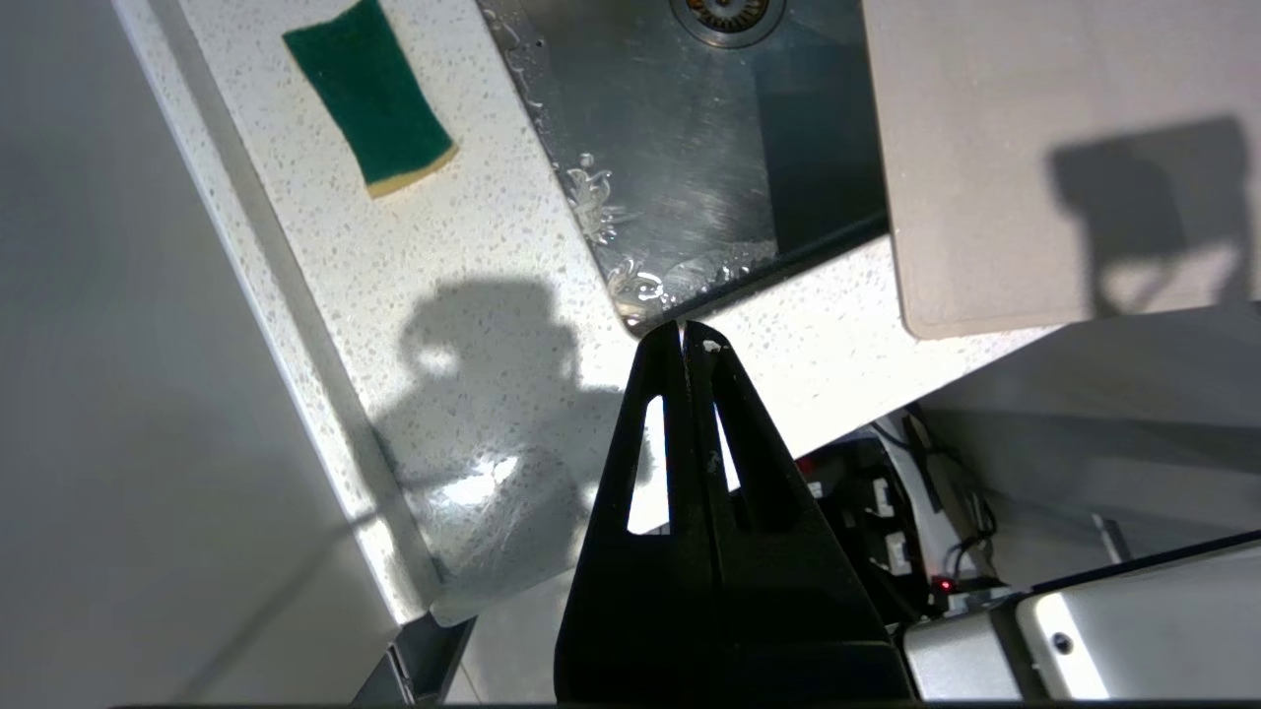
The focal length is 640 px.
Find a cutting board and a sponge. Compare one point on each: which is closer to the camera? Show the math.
Cutting board: pixel (1044, 148), depth ≈ 40.3 cm
Sponge: pixel (369, 94), depth ≈ 34.9 cm
Compare the depths: 34.9 < 40.3
Closer: sponge
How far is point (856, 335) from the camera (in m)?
0.39
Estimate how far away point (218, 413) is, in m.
0.27
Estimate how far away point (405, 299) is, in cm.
36.9
